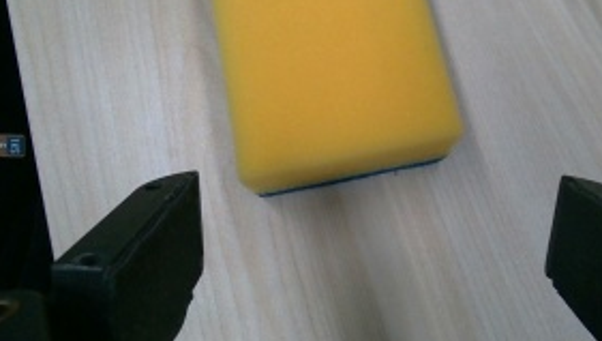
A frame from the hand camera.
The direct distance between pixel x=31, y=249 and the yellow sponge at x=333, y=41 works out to 23 centimetres.
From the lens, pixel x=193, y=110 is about 18 centimetres away.
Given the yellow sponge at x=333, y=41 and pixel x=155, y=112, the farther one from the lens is pixel x=155, y=112.
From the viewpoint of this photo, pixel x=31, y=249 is 28 centimetres away.
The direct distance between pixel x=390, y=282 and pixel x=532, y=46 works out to 11 centimetres.
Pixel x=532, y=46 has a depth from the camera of 17 centimetres.
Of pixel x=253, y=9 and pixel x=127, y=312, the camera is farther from pixel x=253, y=9.
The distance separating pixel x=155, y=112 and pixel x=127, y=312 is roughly 13 centimetres.
